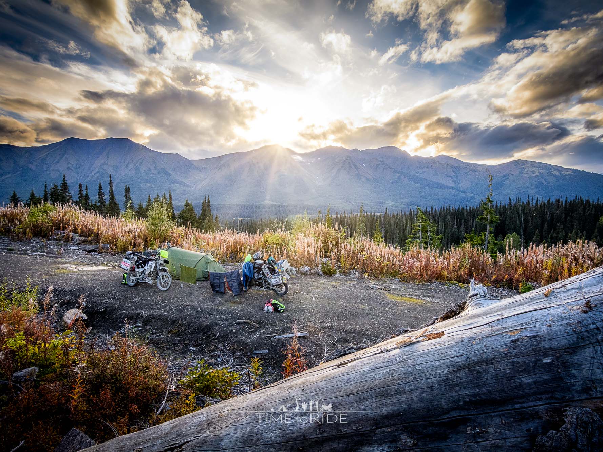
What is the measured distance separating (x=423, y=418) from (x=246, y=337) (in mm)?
4395

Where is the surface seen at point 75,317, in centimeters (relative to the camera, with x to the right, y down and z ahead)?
(-426, 174, 491)

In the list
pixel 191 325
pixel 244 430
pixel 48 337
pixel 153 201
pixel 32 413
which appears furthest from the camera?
pixel 153 201

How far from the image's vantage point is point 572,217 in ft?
259

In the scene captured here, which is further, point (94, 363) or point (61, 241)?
point (61, 241)

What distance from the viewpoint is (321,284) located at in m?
9.53

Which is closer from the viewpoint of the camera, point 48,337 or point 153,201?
point 48,337

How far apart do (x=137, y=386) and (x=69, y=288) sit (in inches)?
221

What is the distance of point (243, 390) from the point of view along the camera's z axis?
3674 millimetres

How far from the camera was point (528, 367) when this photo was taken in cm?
140

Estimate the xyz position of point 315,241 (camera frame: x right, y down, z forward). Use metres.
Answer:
(0.72, 0.84, 13.97)

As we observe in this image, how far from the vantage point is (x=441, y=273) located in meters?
11.1

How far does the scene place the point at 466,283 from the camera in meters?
10.6

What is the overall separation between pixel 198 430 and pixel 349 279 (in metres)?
9.53

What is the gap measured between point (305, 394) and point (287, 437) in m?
0.26

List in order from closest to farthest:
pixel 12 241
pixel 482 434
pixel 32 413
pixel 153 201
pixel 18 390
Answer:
pixel 482 434 < pixel 32 413 < pixel 18 390 < pixel 12 241 < pixel 153 201

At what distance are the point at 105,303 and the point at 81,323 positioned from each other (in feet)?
7.73

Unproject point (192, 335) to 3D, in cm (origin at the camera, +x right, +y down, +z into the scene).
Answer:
(-229, 232, 548)

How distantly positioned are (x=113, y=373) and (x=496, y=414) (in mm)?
4193

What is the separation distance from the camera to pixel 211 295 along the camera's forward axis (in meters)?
7.54

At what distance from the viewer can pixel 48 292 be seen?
5.56 metres

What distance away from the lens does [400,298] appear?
832 cm

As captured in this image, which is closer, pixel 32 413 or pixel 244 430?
pixel 244 430
